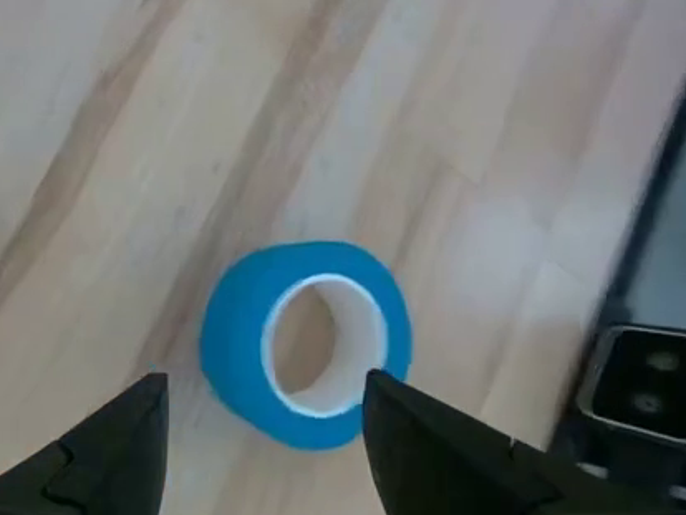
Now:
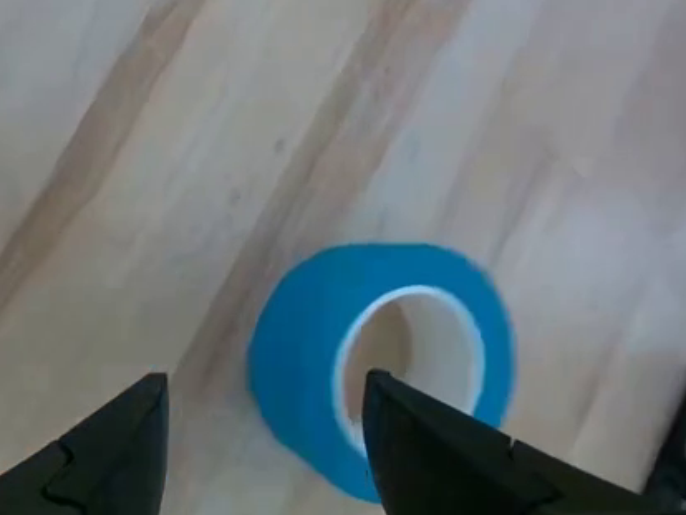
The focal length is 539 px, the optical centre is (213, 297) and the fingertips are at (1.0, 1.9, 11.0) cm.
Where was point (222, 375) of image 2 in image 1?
[177, 356]
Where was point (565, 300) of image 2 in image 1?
[465, 284]
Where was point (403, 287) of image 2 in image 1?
[311, 274]
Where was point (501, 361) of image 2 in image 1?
[401, 332]
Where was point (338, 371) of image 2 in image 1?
[267, 345]
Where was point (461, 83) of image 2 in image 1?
[364, 110]
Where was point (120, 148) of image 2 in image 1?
[85, 179]
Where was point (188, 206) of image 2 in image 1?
[142, 221]
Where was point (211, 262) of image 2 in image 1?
[163, 266]
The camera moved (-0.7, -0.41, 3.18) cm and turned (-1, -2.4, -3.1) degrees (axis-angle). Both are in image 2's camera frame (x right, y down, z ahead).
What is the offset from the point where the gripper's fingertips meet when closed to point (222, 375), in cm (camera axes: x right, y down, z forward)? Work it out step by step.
Same point in image 1: (177, 356)
Lens distortion: small
With the camera's turn undone = (177, 356) rotated by (1, 2.4, 3.1) degrees = (197, 345)
Shift in y = 345 - 375 = -30 px
Pixels from centre = 345 - 297 = 48 px
Depth = (focal length * move down - pixels from centre * move ahead) / shift = (539 * (-0.41) - 48 * 3.18) / (-30) = (-220.99 - 152.64) / (-30) = -373.63 / (-30) = 12.5 cm
Right of the camera = (x - centre x) * depth / focal length = (222 - 213) * 12.5 / 539 = 0.2 cm
Down from the camera = (y - centre y) * depth / focal length = (375 - 297) * 12.5 / 539 = 1.8 cm
Offset = (right, down, depth) - fingertips = (0.2, 1.8, 12.5) - (1.0, 1.9, 11.0) = (-0.8, -0.1, 1.5) cm
Would the fingertips close on that exact spot? maybe
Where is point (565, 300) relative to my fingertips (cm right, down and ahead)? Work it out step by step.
Same point in image 1: (465, 284)
Lens distortion: small
With the camera's turn undone = (465, 284) rotated by (1, 2.4, 3.1) degrees = (494, 289)
Shift in x = 494 - 565 = -71 px
Pixels from centre = 494 - 213 = 281 px
Depth = (focal length * move right - pixels from centre * move ahead) / shift = (539 * (-0.7) - 281 * 3.18) / (-71) = (-377.3 - 893.58) / (-71) = -1270.88 / (-71) = 17.9 cm
Right of the camera ~ 11.9 cm
Down from the camera ~ 0.1 cm
Offset = (right, down, depth) - fingertips = (11.9, 0.1, 17.9) - (1.0, 1.9, 11.0) = (10.9, -1.8, 6.9) cm
Would the fingertips close on that exact spot? no
